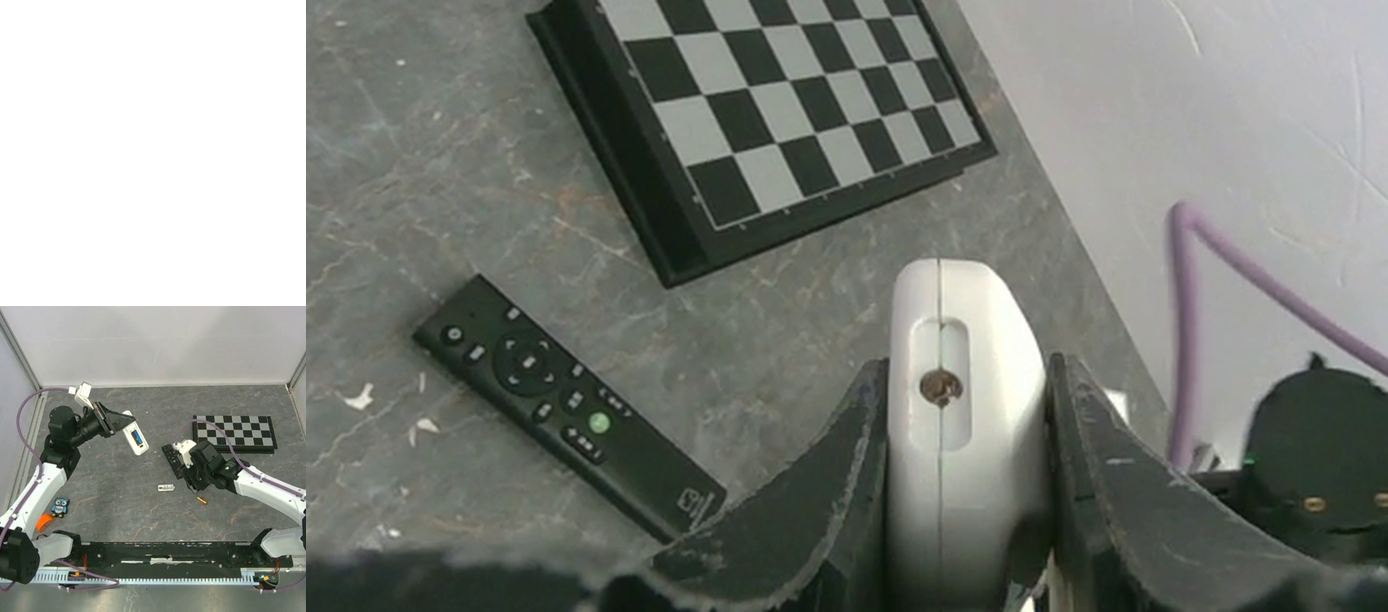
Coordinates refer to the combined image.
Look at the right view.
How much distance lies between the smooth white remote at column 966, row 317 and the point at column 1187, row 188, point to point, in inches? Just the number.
30
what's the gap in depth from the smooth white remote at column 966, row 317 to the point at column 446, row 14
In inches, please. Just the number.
14
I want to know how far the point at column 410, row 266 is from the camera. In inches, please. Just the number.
16
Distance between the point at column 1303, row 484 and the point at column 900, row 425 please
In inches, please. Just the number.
9
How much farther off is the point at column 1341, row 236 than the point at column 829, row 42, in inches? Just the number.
5
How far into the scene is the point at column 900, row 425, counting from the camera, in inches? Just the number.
4
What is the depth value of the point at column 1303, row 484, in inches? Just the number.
11
